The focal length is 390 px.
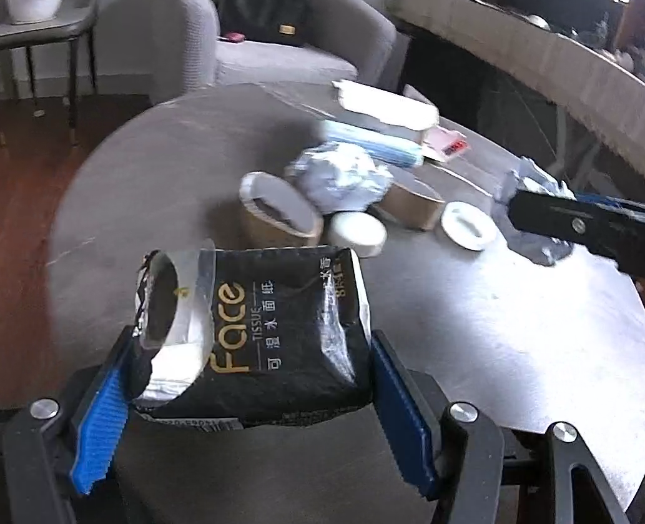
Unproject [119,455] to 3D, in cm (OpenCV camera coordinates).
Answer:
(-6.6, 6.9, 10.7)

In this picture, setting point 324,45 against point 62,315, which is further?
point 324,45

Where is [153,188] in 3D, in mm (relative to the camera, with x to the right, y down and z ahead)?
(-101, -44, 212)

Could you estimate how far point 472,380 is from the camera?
0.17m

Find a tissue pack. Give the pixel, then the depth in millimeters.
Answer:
(275, 340), 104 millimeters

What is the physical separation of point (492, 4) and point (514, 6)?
0.11 metres

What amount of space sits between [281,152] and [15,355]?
0.67m

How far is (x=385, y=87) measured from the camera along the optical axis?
1.50 metres

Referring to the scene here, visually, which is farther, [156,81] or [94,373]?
[156,81]

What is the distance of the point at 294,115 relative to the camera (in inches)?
13.06

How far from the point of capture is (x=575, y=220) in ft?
0.43

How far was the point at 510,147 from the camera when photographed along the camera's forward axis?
145.6cm

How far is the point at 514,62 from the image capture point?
2.991ft

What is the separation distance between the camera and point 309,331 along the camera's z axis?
0.11 metres

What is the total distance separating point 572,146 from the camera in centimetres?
101.7

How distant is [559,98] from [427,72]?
31.12 inches

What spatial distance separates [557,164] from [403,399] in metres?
1.32
